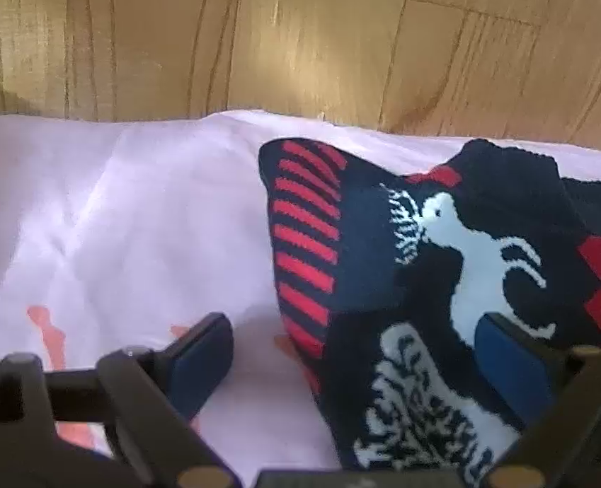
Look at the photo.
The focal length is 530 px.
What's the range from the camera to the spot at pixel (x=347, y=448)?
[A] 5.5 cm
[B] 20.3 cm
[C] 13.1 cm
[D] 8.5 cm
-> [C] 13.1 cm
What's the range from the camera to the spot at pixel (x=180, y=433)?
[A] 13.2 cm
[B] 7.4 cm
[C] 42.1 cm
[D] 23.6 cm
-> [B] 7.4 cm
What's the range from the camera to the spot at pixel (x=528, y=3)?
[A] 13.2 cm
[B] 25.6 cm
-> [B] 25.6 cm
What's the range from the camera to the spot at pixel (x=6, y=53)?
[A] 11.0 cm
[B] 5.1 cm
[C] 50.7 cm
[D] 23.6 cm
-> [D] 23.6 cm
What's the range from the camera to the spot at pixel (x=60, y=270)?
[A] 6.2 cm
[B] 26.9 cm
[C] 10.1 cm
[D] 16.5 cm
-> [D] 16.5 cm
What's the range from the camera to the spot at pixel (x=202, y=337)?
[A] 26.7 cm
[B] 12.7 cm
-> [B] 12.7 cm
